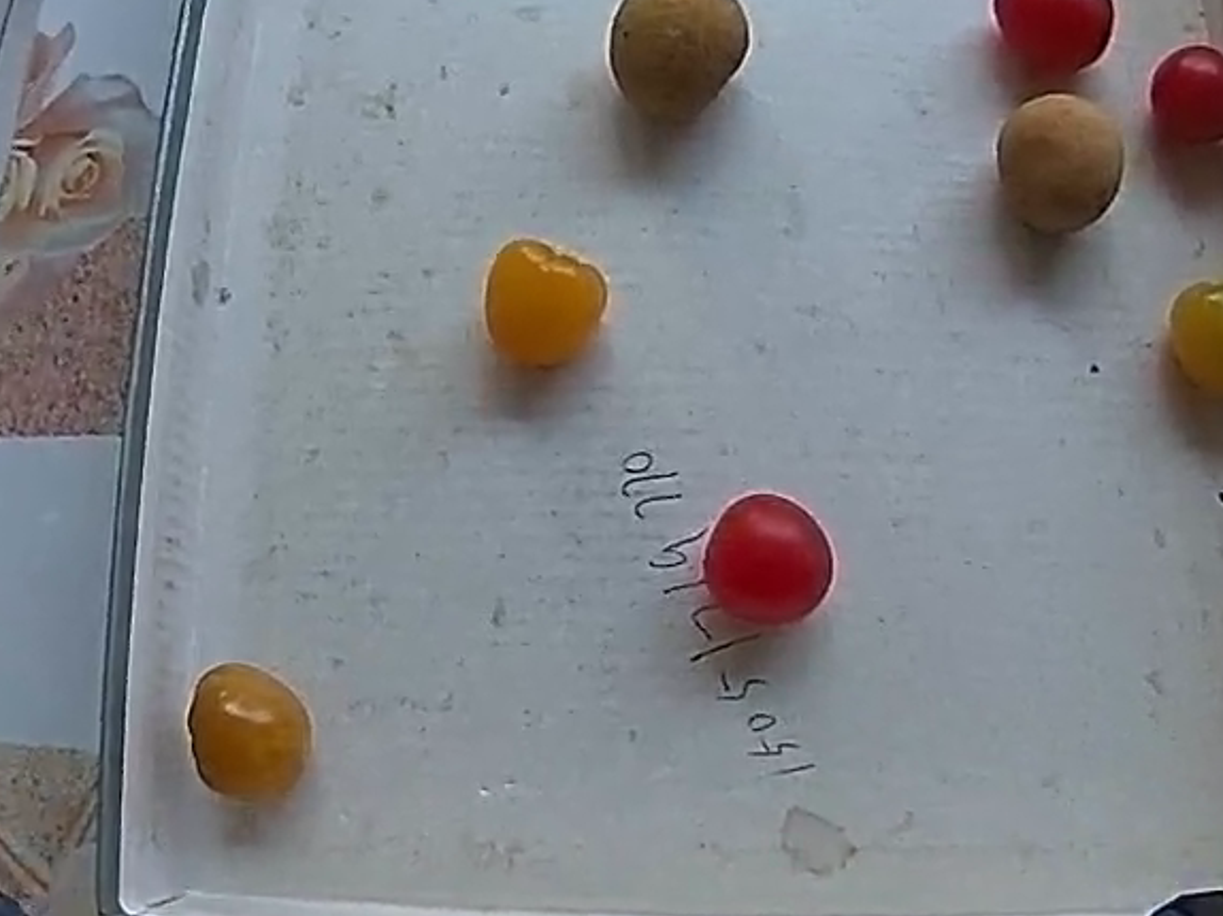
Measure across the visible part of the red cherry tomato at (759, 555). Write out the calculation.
Real size ≈ 2.2 cm
Opposite edges: (711, 535), (830, 586)
Size in pixels = √((830 − 711)² + (586 − 535)²) = 129 px
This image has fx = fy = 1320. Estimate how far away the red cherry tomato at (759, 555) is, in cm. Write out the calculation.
Distance from the camera = focal length × real size ÷ size in pixels = 1320 × 2.2 ÷ 129 = 22.5 cm
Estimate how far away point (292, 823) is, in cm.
23.0
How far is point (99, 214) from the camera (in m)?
0.260
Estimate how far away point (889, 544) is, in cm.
23.0
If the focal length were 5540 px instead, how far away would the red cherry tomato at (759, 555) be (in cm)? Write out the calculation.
Distance from the camera = focal length × real size ÷ size in pixels = 5540 × 2.2 ÷ 129 = 94.5 cm
